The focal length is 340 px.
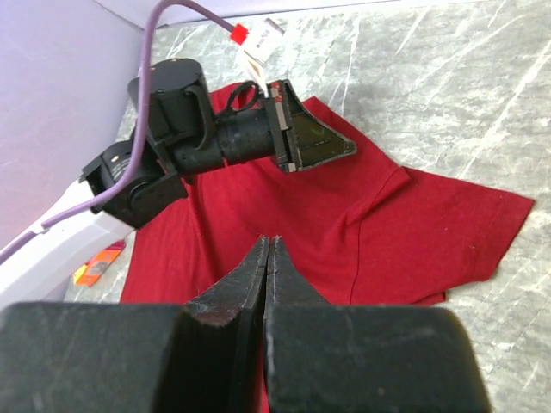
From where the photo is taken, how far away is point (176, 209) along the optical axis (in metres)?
0.604

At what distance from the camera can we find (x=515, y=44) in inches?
13.82

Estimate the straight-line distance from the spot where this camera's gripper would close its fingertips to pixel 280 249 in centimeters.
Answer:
2.2

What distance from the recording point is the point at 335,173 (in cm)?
43.8

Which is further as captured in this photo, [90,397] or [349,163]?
[349,163]

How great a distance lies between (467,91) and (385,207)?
0.156 metres

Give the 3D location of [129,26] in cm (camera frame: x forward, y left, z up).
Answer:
(77.3, 35.2, 41.2)

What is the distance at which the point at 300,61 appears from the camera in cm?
51.1

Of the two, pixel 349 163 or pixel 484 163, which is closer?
pixel 484 163

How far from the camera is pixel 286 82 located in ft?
1.166

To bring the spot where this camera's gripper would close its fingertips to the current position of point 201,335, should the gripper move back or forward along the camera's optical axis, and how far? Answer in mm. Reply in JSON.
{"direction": "back", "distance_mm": 106}

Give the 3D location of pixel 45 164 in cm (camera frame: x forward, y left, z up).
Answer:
(71.2, 50.4, 8.5)

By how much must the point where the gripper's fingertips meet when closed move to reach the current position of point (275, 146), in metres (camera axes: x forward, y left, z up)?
(0.212, 0.002, 0.080)

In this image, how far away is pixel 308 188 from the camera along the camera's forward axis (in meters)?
0.456

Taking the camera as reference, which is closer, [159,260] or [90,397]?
[90,397]

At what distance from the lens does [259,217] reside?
49.4 cm

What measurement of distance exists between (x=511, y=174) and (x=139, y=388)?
1.276ft

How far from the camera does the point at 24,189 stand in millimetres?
695

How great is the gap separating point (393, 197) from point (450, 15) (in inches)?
8.88

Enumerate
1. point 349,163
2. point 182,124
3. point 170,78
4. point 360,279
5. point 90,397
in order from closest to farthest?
point 90,397
point 170,78
point 182,124
point 360,279
point 349,163

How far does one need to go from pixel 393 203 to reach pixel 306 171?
128 mm

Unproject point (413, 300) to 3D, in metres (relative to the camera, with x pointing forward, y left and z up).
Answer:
(0.353, -0.138, -0.101)

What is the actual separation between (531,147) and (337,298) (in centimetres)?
25.6

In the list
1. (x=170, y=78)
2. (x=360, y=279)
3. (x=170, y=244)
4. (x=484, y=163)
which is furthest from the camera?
(x=170, y=244)

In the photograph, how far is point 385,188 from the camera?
0.390 metres

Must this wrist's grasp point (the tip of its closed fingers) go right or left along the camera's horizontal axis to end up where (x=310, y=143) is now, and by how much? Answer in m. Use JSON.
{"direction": "right", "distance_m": 0.038}
